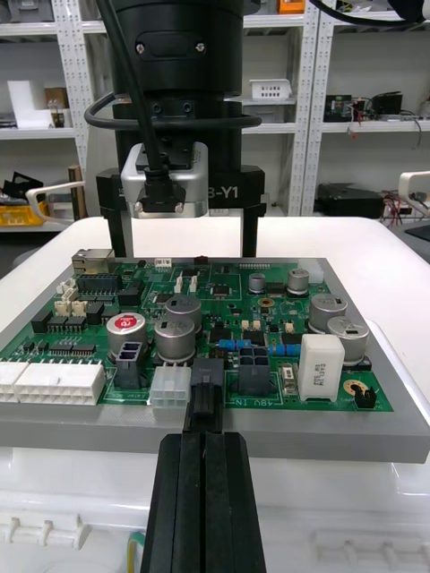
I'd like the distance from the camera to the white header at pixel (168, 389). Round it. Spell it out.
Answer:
fourteen centimetres
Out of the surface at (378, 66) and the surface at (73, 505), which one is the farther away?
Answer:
the surface at (378, 66)
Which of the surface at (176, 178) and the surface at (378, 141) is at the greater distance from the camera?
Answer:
the surface at (378, 141)
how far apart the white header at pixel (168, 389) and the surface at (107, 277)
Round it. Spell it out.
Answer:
eleven centimetres
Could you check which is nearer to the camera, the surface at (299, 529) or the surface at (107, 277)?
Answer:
the surface at (299, 529)
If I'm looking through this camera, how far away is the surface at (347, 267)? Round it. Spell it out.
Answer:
sixty centimetres
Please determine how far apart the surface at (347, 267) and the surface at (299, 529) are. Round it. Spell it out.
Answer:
fifty centimetres
